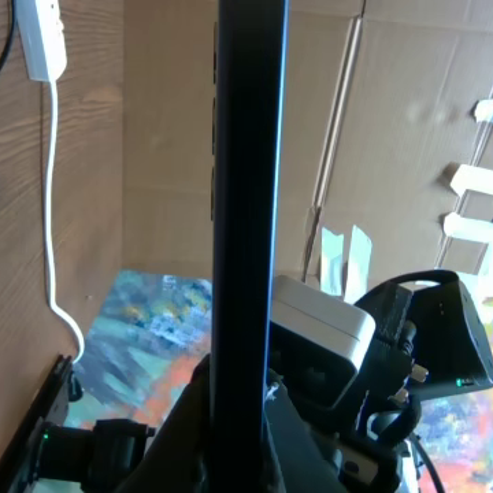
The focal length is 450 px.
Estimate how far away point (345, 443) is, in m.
0.200
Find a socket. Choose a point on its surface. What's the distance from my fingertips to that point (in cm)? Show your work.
Where the fingertips would meet: pixel (211, 405), depth ≈ 9.5 cm
Socket: pixel (40, 22), depth ≈ 44.0 cm
Forward = object depth - fingertip depth = 44.0 - 9.5 = 34.5 cm
Right of the fingertips ≈ -17.4 cm
Down from the fingertips ≈ -25.8 cm
Straight-line distance = √(forward² + right² + down²) = √(34.5² + (-17.4)² + (-25.8)²) = 46.5 cm
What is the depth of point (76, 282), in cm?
73.3
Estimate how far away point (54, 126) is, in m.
0.549
